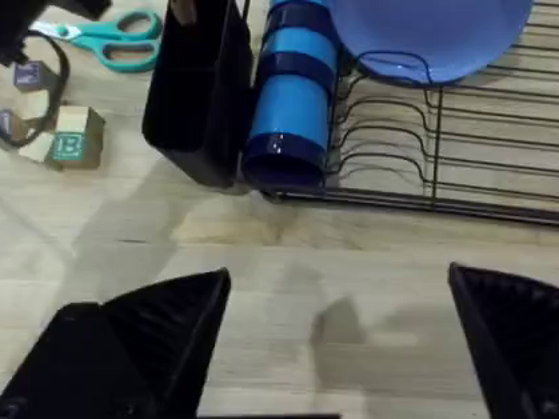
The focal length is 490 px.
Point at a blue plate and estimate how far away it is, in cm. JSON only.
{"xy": [435, 27], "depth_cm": 47.0}
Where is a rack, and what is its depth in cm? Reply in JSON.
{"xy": [527, 147], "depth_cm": 50.6}
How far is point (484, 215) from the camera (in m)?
0.482
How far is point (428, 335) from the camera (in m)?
0.463
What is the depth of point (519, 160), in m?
0.503
